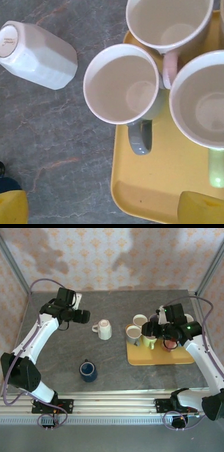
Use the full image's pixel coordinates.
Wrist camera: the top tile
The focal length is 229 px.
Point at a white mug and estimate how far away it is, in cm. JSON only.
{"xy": [36, 54], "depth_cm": 30.0}
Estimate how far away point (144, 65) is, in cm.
25.5
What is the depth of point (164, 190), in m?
0.296
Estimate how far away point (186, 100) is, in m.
0.248
